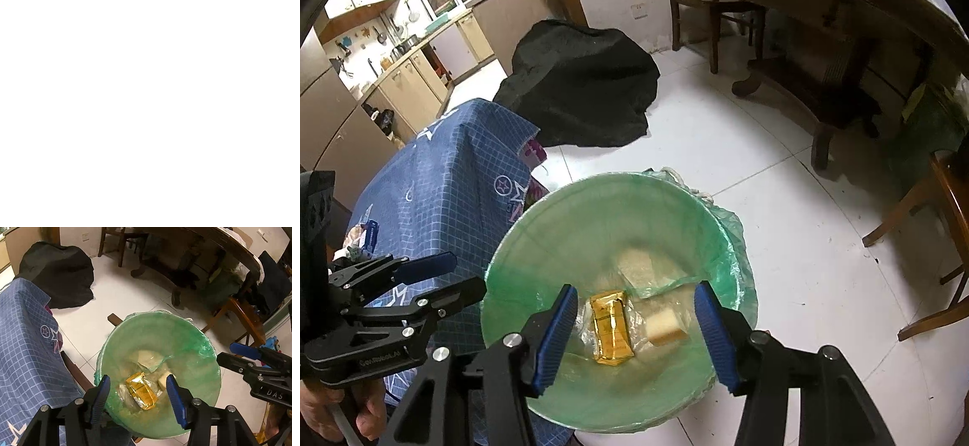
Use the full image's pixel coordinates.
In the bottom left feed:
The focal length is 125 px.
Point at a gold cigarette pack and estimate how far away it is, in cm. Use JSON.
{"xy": [142, 393], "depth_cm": 28.9}
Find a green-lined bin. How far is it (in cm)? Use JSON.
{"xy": [197, 349], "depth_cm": 25.6}
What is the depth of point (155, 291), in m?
1.022
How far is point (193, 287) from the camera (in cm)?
116.2
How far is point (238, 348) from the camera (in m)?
0.147
